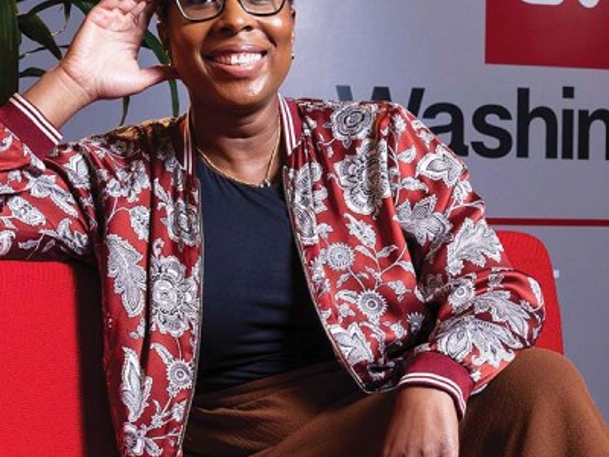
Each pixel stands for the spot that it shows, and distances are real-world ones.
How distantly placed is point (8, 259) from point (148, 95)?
2.22m

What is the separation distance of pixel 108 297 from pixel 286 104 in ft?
1.37

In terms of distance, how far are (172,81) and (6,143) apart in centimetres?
46

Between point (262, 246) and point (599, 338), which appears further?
point (599, 338)

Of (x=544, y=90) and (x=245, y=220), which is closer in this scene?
(x=245, y=220)

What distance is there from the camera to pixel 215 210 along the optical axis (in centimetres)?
185

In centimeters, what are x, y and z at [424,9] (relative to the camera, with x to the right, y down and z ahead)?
(40, -73, 409)

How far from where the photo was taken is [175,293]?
5.82 ft

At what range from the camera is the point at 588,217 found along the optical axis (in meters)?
4.23

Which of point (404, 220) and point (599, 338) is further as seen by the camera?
point (599, 338)

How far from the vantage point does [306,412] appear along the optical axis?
1.77 metres

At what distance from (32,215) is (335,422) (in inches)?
20.5

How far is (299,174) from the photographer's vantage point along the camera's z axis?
186 centimetres

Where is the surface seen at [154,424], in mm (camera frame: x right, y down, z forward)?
(-206, 270, 1719)

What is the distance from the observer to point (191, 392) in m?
1.75

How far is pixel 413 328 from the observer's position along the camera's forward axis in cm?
182

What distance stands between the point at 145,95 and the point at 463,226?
231 cm

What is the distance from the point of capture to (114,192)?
1821mm

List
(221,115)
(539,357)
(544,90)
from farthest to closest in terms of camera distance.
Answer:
(544,90), (221,115), (539,357)

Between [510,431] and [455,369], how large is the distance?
0.11m

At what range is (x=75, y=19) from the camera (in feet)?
12.3

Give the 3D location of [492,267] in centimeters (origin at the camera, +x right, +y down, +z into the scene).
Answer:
(27, 6, 177)

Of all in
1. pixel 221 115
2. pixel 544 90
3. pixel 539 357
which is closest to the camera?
pixel 539 357
